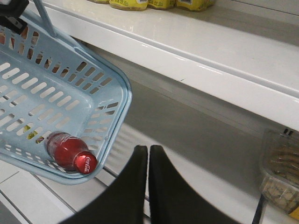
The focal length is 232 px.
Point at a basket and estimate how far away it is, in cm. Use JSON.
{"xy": [28, 93], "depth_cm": 43.0}
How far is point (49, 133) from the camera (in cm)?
41.7
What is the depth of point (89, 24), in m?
0.350
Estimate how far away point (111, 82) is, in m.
0.421
